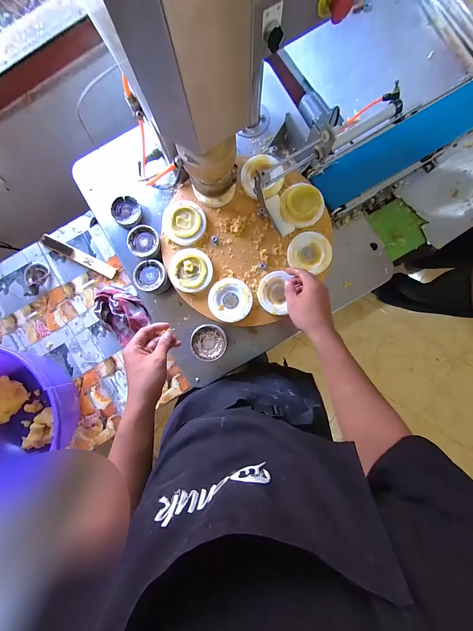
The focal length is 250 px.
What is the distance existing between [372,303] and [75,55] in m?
1.56

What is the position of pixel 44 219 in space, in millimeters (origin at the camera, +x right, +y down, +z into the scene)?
(-696, -349, 896)

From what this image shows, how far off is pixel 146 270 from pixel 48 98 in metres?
0.54

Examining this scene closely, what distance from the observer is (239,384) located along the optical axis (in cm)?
53.0

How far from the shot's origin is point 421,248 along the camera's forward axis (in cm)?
66.8

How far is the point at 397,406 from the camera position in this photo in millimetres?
1362

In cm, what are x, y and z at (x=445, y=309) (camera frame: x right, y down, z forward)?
(74.4, -2.1, 88.2)

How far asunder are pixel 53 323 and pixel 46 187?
1.584 feet

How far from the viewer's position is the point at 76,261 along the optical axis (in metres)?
0.69

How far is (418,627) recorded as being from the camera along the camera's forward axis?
0.13 metres

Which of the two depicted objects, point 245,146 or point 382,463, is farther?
point 245,146

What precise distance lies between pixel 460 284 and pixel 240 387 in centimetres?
84.8

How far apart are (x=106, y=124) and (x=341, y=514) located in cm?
109.6

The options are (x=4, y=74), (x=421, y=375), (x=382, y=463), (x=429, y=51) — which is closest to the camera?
(x=382, y=463)

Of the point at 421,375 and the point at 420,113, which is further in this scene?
the point at 421,375

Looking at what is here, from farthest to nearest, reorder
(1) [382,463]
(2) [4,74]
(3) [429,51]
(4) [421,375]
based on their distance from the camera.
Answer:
(4) [421,375], (3) [429,51], (2) [4,74], (1) [382,463]

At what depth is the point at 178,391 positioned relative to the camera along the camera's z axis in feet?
2.25

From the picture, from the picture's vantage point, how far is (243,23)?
0.44m

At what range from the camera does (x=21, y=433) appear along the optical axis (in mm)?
673

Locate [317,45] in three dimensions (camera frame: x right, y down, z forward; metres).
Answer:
(0.218, -0.728, 0.667)

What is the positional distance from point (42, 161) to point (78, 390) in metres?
0.71

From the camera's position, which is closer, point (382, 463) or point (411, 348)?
point (382, 463)

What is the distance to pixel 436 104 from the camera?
581mm
